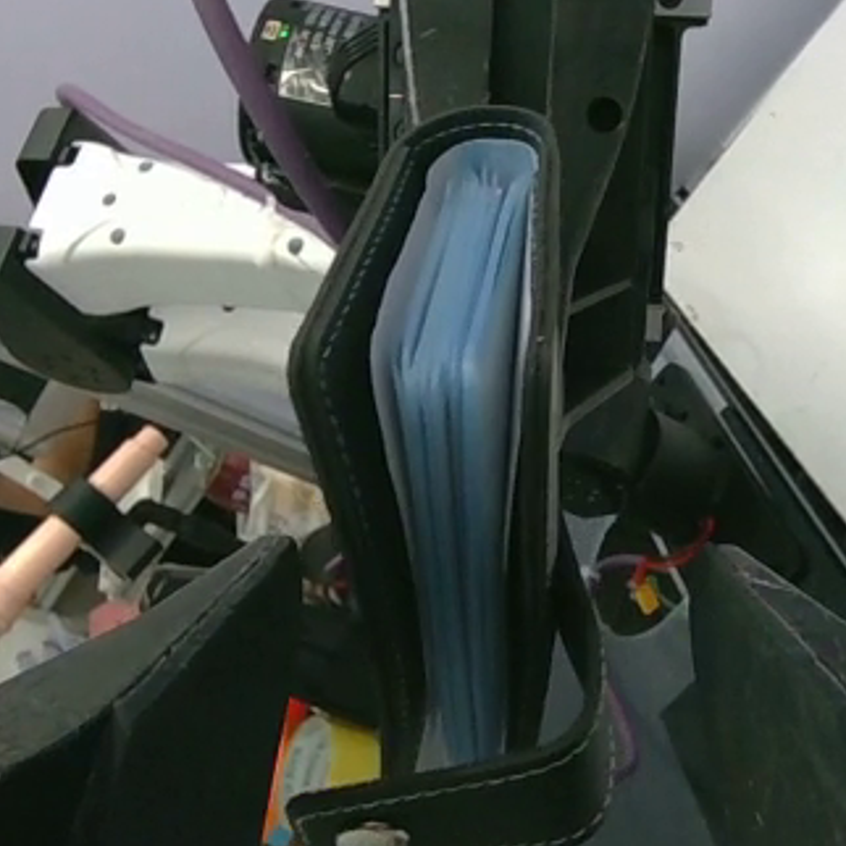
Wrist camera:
From the wrist camera view, how far is the card holder @ (524, 800) from the fingertips? Measure in cm. Roughly is fine.
Answer: 4 cm
